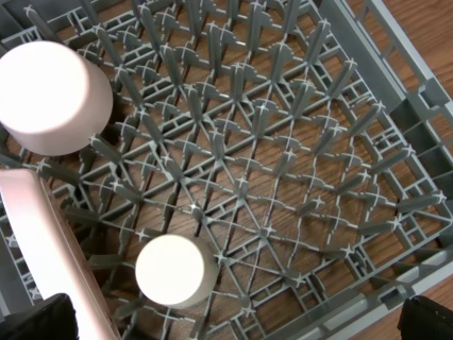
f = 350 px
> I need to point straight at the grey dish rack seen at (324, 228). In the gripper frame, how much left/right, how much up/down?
9.8 centimeters to the right / 13.6 centimeters down
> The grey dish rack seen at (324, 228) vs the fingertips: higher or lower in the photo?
Higher
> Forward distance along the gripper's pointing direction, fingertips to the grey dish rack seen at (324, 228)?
About 27.4 centimeters
